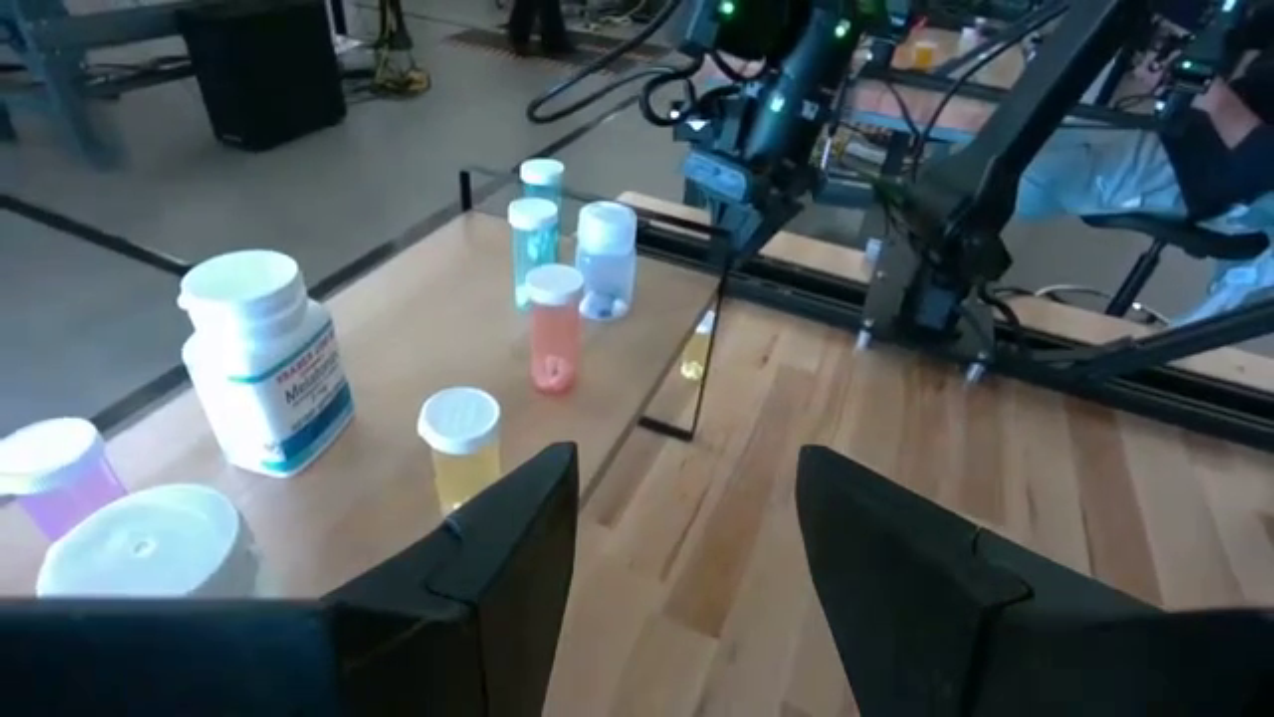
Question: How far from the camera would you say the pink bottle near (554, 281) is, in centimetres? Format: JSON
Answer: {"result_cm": 29.5}

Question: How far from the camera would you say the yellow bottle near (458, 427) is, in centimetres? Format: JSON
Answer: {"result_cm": 21.8}

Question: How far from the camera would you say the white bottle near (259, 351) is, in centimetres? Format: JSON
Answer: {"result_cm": 23.4}

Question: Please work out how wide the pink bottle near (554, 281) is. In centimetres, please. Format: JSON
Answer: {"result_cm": 2.4}

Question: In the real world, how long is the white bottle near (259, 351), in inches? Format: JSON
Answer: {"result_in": 3.5}

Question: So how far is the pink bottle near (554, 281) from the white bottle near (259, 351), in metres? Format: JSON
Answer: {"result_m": 0.121}

